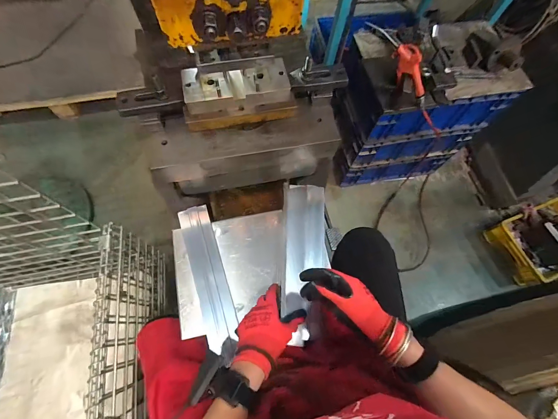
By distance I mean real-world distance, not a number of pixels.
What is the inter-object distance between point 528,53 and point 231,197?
50.14 inches

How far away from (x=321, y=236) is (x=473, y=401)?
0.363 m

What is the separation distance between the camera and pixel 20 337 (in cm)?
88.8

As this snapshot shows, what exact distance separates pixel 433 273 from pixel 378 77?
83.9cm

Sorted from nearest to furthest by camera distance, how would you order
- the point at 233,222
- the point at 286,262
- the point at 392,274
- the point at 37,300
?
1. the point at 392,274
2. the point at 286,262
3. the point at 233,222
4. the point at 37,300

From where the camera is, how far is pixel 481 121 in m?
0.997

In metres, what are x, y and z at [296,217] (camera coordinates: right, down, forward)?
(0.038, 0.017, 0.629)

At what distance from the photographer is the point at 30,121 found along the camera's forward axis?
1.249m

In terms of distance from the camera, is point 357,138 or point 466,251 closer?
point 357,138

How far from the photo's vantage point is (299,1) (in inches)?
13.06

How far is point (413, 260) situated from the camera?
1.199m

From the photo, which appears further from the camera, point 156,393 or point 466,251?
point 466,251

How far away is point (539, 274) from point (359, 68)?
1031mm

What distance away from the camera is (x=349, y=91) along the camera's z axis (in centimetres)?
99.3

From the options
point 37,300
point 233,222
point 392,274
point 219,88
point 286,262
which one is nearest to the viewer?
point 219,88

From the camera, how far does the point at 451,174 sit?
1369 mm

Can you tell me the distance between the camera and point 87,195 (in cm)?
119.8

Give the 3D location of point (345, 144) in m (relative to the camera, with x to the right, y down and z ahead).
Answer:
(0.263, -0.257, 1.121)

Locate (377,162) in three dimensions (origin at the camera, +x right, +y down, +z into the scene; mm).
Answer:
(386, -185, 1120)

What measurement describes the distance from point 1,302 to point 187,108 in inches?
36.01

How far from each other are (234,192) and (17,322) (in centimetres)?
81.5

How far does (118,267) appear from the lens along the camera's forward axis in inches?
27.11

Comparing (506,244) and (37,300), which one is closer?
(37,300)
